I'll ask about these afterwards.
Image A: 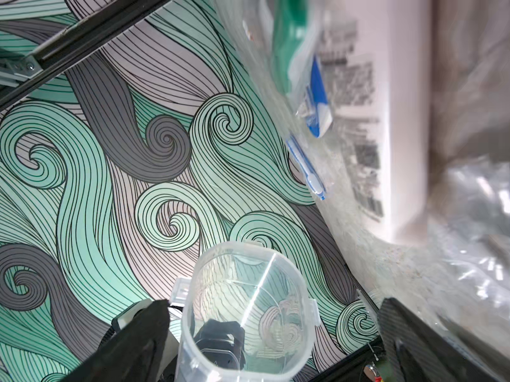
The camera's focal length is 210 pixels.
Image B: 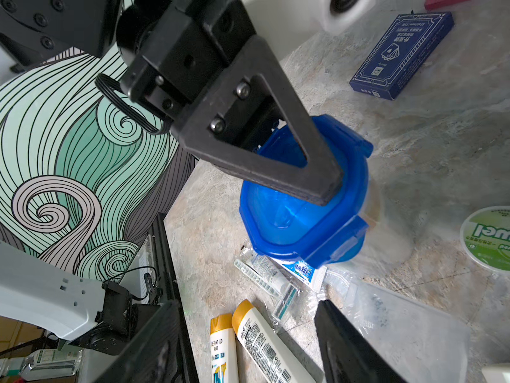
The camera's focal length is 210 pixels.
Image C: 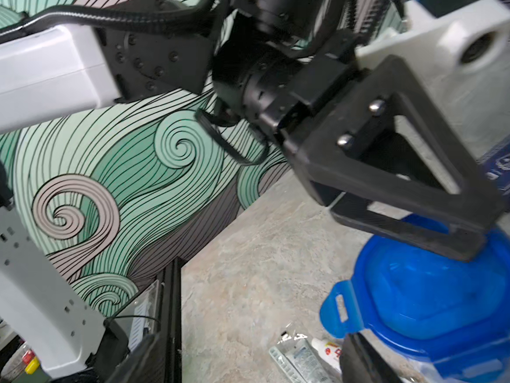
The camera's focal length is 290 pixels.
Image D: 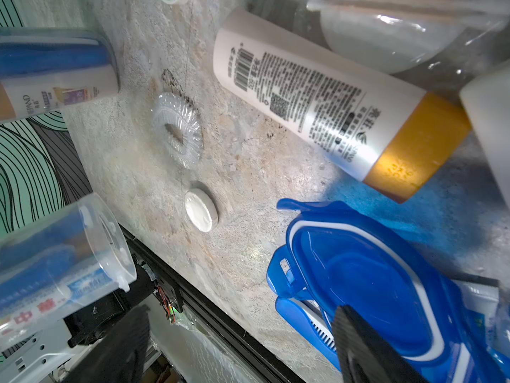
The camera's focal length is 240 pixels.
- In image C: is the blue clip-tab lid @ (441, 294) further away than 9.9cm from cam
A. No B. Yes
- B
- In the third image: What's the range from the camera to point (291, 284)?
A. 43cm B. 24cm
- A
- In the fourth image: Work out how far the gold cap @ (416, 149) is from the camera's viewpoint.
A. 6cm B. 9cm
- B
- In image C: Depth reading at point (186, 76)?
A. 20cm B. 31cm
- A
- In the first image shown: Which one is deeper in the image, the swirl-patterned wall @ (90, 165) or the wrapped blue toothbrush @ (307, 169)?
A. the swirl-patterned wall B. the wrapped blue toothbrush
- A
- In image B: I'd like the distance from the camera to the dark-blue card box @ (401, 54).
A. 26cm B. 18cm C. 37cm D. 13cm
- A
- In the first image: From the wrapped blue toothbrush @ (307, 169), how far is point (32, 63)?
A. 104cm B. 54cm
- B
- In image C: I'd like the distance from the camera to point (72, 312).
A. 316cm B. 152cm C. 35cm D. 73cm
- C
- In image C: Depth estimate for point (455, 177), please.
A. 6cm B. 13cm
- B
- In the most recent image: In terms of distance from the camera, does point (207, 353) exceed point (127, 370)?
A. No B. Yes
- B
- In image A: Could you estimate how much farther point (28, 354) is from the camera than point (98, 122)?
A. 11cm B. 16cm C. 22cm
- A
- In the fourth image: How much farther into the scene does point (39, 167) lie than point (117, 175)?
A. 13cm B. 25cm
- A
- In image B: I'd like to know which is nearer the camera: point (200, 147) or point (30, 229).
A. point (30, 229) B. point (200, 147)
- B
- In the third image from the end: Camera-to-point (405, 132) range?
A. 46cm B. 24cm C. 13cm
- B
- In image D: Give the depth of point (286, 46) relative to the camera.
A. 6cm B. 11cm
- B
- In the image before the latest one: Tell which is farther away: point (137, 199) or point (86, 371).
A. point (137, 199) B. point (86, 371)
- A
